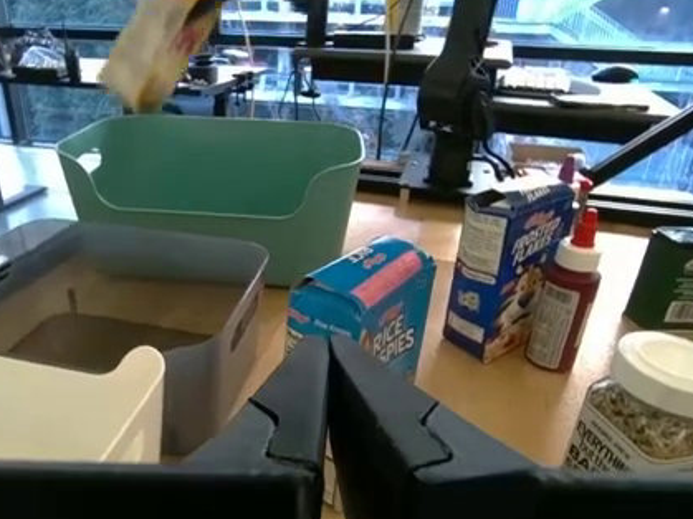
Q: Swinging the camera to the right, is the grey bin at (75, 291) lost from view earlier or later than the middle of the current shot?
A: earlier
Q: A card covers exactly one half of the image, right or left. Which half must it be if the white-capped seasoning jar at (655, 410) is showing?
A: left
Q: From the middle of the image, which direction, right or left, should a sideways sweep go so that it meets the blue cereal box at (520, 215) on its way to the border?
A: right
